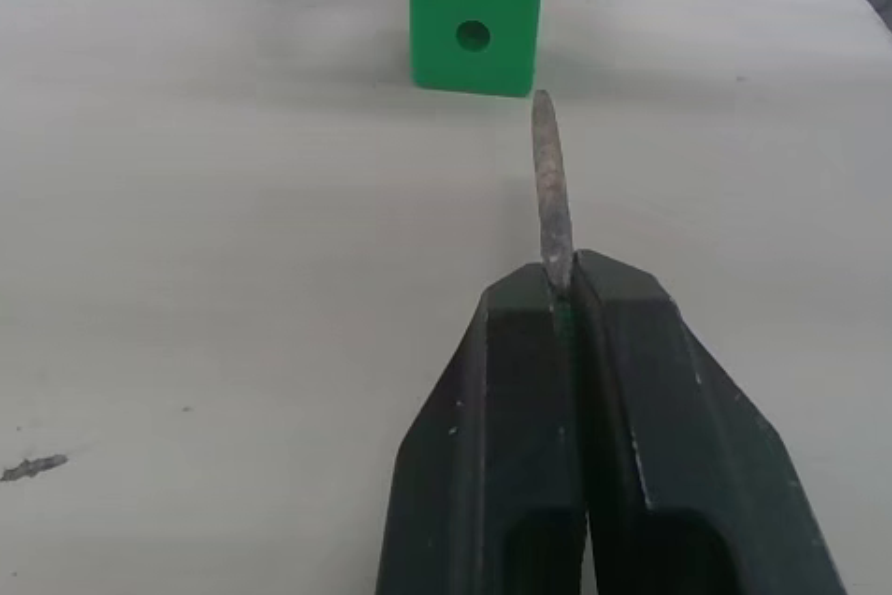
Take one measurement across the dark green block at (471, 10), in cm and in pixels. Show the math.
True size ≈ 2.8 cm
Opposite edges: (410, 6), (538, 16)
Apparent size = √((538 - 410)² + (16 - 6)²) = 128 px
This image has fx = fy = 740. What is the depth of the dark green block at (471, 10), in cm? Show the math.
Depth = focal length · true size / apparent size = 740 · 2.8 / 128 = 16.2 cm
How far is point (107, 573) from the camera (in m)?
0.085
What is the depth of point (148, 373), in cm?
10.7
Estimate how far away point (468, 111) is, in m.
0.167
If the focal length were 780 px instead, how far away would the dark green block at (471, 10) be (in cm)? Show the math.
Depth = focal length · true size / apparent size = 780 · 2.8 / 128 = 17.1 cm
